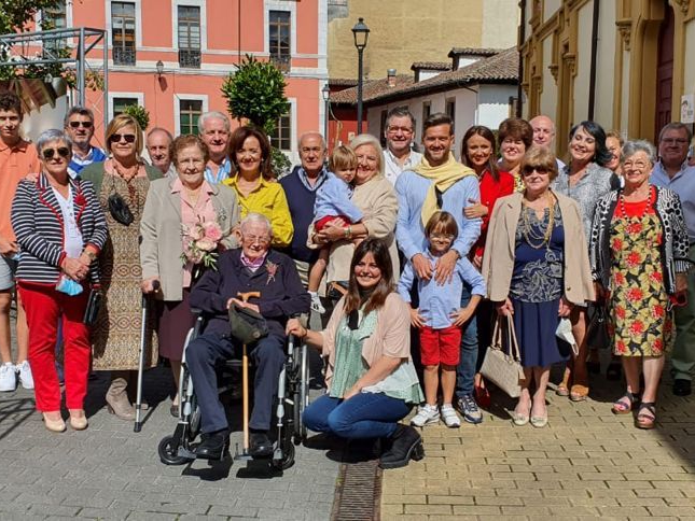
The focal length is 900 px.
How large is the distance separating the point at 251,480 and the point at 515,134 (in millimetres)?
3034

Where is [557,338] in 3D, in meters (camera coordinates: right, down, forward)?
(1.36, 0.51, 5.82)

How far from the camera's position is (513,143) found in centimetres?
626

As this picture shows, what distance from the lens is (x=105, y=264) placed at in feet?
19.0

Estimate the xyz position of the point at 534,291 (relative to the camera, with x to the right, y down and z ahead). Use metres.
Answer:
(1.19, 0.20, 5.71)

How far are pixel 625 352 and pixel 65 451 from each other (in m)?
3.53

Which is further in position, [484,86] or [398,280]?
[484,86]

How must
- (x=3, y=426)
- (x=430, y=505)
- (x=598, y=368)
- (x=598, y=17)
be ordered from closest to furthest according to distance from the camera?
(x=430, y=505)
(x=3, y=426)
(x=598, y=368)
(x=598, y=17)

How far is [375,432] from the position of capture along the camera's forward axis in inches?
197

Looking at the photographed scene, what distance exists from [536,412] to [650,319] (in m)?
0.95

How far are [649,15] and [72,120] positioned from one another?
27.8ft

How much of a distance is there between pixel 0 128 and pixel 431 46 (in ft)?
154

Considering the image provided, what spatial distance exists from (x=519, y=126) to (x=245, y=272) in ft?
7.33

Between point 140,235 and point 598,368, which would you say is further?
point 598,368

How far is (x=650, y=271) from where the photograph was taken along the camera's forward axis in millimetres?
5779

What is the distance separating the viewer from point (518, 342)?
5787 mm

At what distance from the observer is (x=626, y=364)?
6.08m

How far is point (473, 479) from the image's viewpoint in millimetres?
4813

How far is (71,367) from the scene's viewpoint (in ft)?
18.4

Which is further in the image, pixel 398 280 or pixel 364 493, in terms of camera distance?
pixel 398 280

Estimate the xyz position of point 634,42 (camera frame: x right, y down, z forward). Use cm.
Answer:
(401, -305, 1253)

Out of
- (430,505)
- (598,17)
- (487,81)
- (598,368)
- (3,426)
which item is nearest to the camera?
(430,505)

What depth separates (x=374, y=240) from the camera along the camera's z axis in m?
5.23
